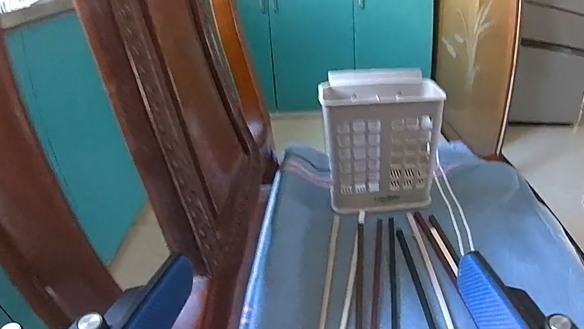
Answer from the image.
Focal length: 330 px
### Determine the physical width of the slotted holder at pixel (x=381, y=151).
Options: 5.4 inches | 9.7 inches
5.4 inches

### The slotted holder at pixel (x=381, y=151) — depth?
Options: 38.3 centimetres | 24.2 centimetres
38.3 centimetres

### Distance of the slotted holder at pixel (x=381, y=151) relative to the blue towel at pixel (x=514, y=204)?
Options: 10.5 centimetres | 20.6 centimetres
20.6 centimetres

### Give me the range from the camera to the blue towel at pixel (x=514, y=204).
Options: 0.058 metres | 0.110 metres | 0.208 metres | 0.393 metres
0.393 metres

